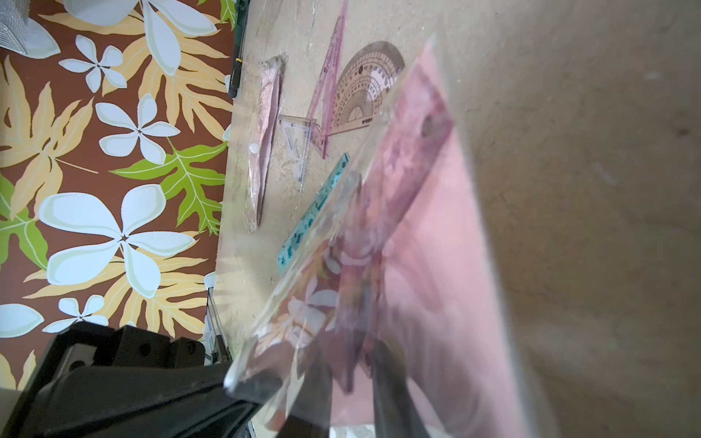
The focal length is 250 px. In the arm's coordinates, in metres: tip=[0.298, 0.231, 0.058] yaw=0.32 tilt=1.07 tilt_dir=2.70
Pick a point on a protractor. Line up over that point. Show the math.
Protractor: pixel (373, 69)
Going straight down, the gripper lands at: (428, 338)
Error right in the image ≈ -0.032 m
Error up in the image ≈ 0.162 m
Image right, in the arm's axes = (cos(yaw), sin(yaw)) = (cos(0.32), sin(0.32)) = (0.949, 0.315)
Image up, in the arm's axes = (-sin(yaw), cos(yaw)) = (-0.315, 0.949)
Move = error right × image right + error up × image up = -0.032 × (0.949, 0.315) + 0.162 × (-0.315, 0.949) = (-0.081, 0.144) m
New position = tip + move = (0.298, 0.231) + (-0.081, 0.144) = (0.217, 0.375) m
Length of the move = √((-0.081)² + 0.144²) = 0.165 m
Lined up already (within 0.02 m)? 0.165 ≥ 0.02, so no
